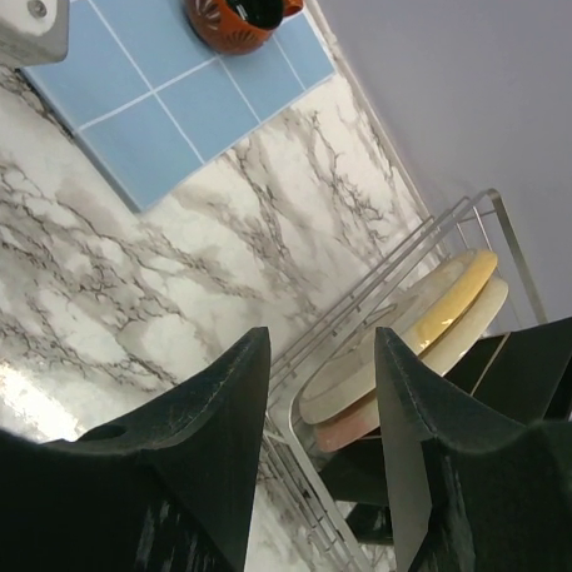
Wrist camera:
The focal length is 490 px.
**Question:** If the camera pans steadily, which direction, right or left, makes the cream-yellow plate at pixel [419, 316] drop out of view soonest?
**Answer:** left

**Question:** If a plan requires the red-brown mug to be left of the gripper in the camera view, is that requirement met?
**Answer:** yes

